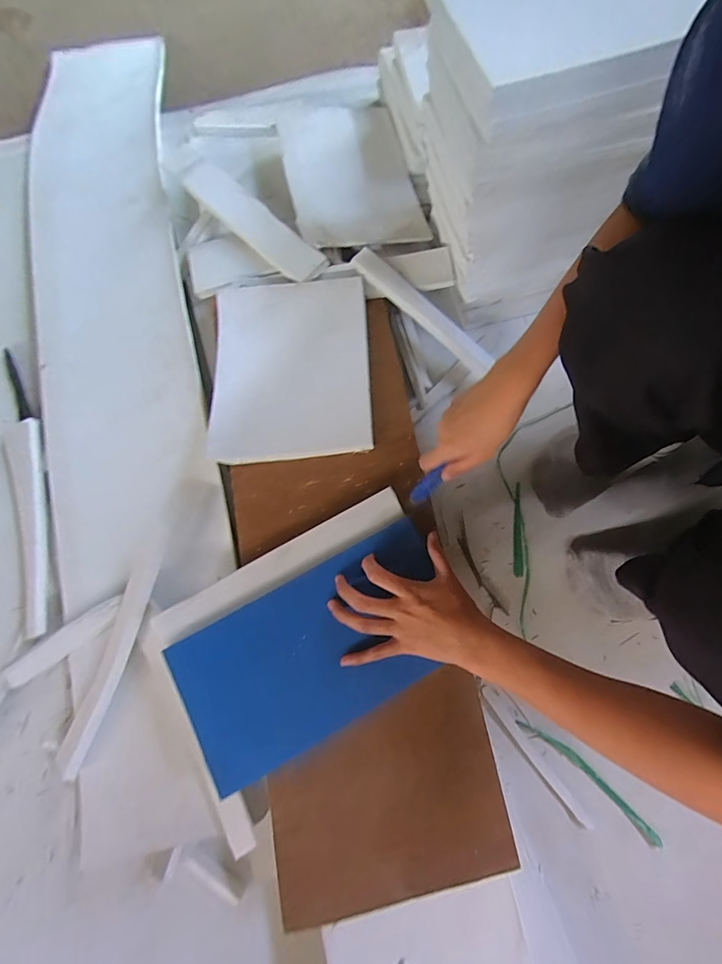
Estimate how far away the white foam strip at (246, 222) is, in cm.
54.8
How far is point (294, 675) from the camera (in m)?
0.416
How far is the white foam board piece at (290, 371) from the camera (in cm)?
51.2
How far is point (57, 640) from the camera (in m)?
0.468
